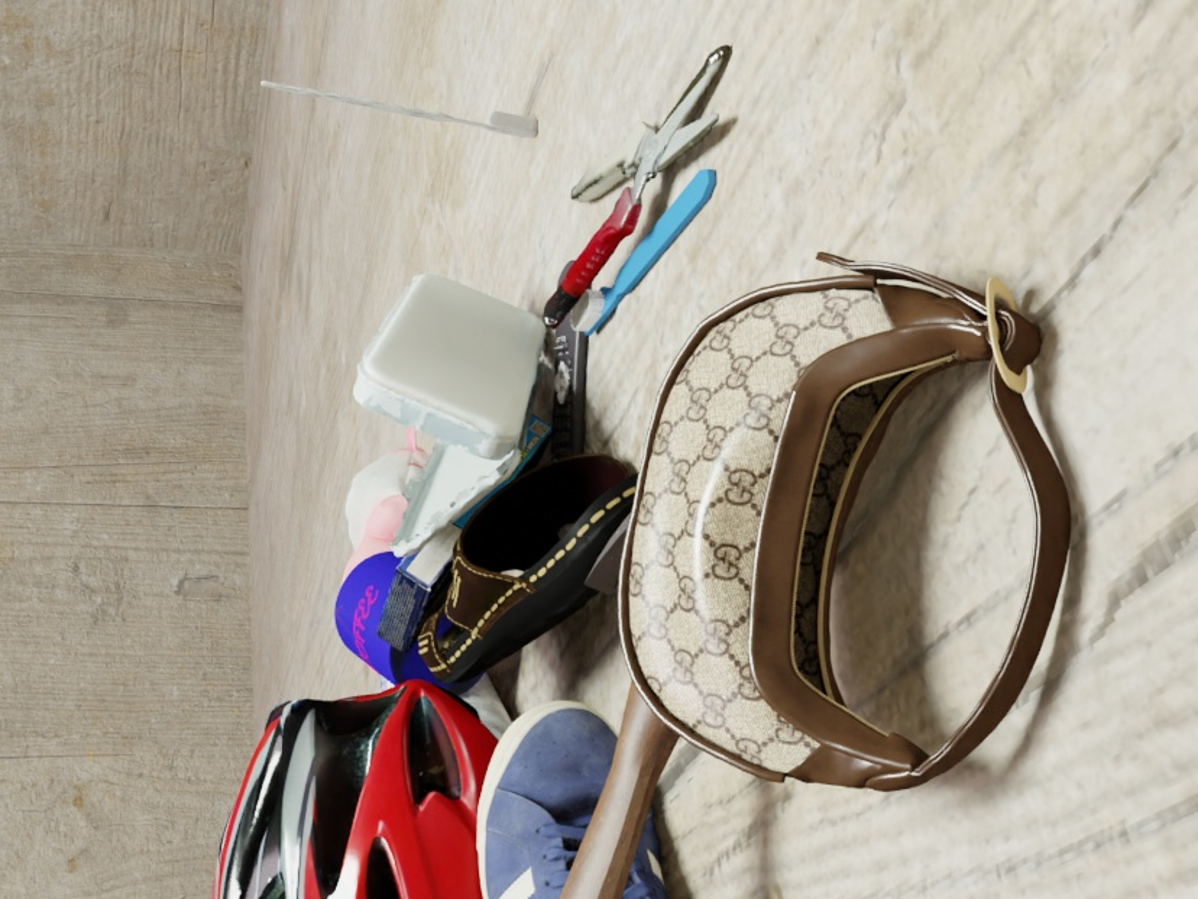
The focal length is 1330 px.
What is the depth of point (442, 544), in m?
0.798
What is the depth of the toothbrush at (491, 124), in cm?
84.4
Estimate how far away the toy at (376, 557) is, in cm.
105.6
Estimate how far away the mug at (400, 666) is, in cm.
89.0
